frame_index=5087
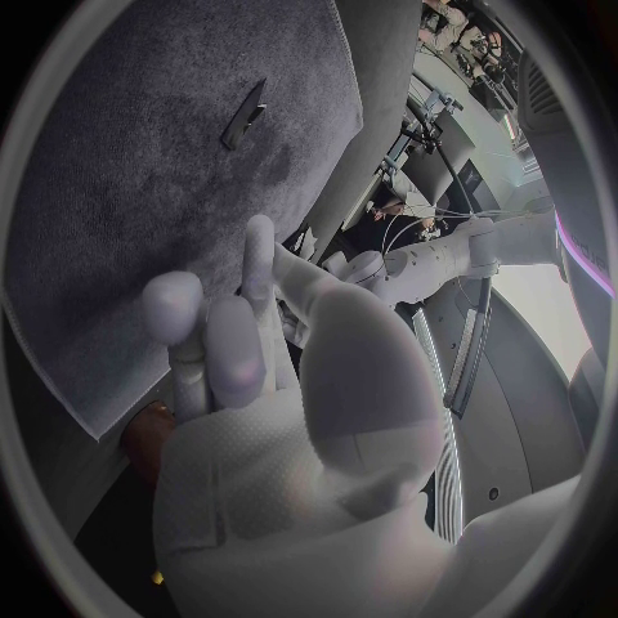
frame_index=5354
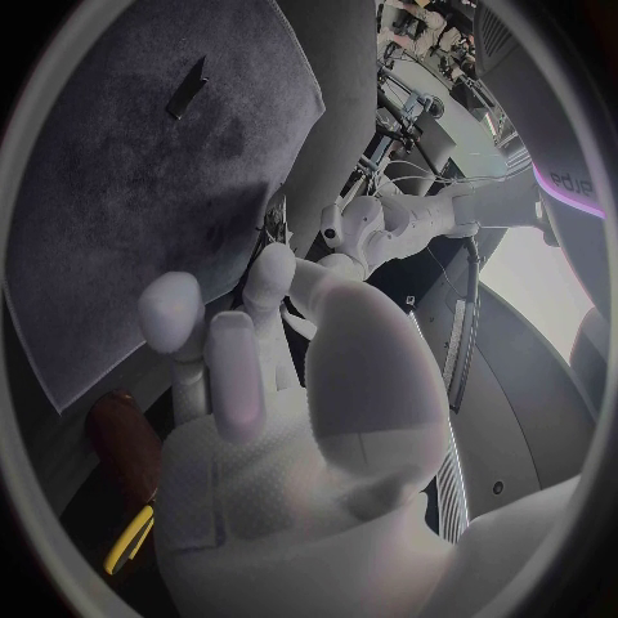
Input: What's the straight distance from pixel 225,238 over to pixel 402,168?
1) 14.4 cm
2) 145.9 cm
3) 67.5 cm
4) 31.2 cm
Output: 2) 145.9 cm
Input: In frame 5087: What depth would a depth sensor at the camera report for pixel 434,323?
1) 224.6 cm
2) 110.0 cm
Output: 1) 224.6 cm
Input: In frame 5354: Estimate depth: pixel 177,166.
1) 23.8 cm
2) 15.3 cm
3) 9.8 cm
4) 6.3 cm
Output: 3) 9.8 cm
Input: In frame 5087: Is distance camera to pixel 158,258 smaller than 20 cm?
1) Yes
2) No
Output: 1) Yes
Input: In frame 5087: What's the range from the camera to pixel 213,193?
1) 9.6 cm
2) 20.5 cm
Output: 1) 9.6 cm
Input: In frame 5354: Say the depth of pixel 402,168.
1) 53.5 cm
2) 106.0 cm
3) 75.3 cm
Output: 2) 106.0 cm
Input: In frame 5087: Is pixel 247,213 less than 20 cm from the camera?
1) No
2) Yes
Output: 2) Yes
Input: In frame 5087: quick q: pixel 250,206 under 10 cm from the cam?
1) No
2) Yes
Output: 1) No
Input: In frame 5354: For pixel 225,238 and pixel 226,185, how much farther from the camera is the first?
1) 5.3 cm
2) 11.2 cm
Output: 1) 5.3 cm
